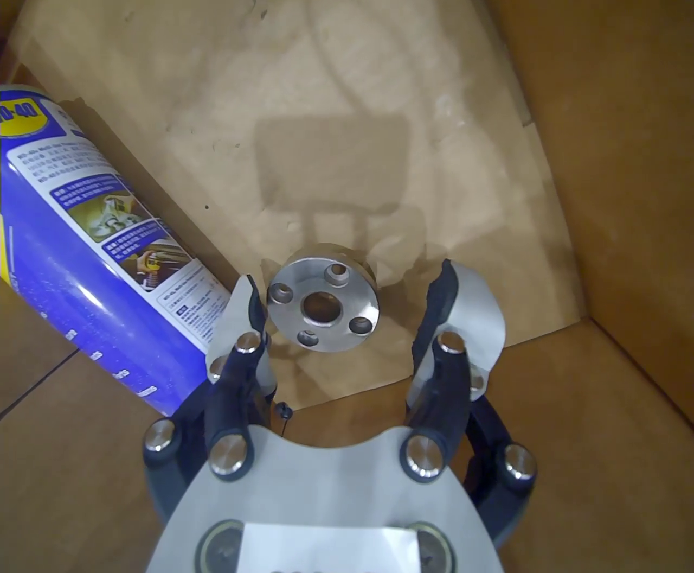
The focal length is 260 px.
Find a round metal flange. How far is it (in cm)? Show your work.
Location: (322, 307)
Edges: (285, 264), (366, 337)
Size in the image = √((366 − 285)² + (337 − 264)²) = 109 px
Real size ≈ 4.8 cm
Distance from the camera = focal length × real size / size in the image = 260 × 4.8 / 109 = 11.4 cm
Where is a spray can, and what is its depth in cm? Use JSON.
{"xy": [81, 244], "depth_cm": 9.2}
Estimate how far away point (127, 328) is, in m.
0.100
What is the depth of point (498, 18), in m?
0.084
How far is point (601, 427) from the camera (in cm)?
9.1
